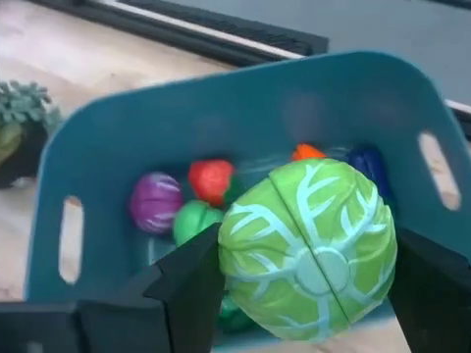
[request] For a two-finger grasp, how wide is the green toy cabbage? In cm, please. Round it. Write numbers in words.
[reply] Five centimetres
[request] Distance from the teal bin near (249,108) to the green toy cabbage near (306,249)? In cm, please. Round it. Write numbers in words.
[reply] Twenty-one centimetres
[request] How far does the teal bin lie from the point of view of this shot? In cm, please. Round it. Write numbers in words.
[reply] Twenty-seven centimetres
